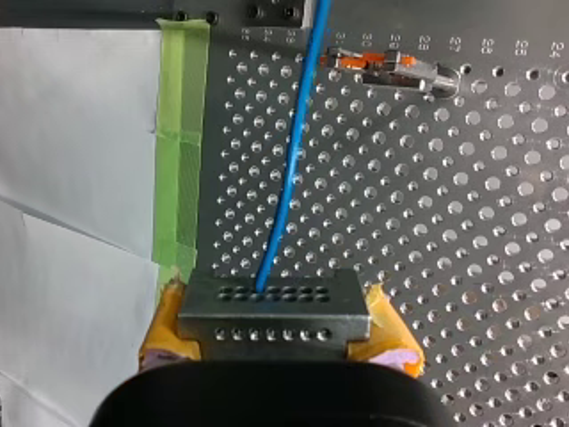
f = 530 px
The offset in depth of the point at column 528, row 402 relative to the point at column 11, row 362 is -31 centimetres.
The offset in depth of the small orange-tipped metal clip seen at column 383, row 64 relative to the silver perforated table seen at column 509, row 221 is -14 centimetres.
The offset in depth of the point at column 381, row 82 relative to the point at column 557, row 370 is -9 centimetres.
